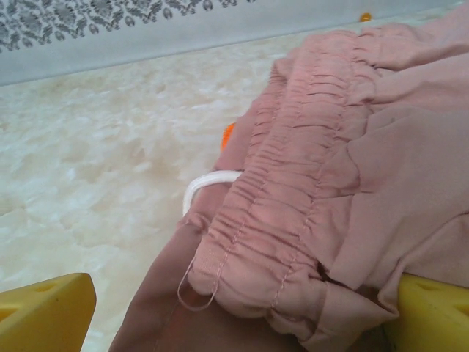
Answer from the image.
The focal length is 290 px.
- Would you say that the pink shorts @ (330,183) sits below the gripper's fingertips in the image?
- No.
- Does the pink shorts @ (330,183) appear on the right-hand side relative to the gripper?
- Yes
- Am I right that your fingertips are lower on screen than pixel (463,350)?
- No.
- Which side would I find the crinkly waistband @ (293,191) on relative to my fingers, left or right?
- My answer: right.
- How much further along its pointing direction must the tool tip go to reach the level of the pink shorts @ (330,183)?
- 1.6 cm ahead.
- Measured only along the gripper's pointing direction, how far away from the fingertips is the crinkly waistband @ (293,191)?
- 1.6 cm ahead.
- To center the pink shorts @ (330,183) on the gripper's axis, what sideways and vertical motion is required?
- The gripper should go 3.1 cm right and 3.0 cm up.
